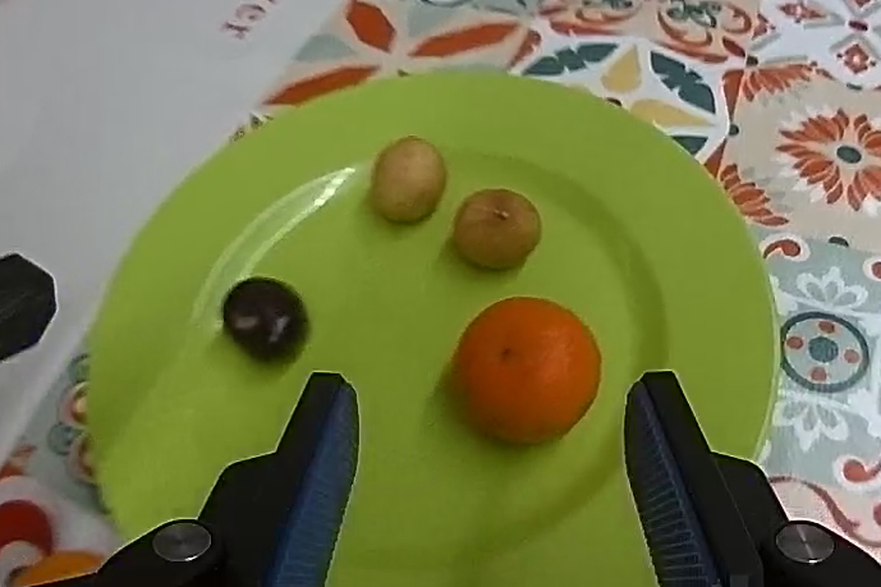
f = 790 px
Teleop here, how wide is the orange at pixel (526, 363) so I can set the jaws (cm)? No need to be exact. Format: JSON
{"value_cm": 4}

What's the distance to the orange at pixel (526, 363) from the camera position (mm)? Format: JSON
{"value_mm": 204}

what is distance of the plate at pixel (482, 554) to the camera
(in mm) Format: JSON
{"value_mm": 193}

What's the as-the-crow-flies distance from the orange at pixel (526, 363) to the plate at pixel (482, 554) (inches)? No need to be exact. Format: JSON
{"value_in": 2}

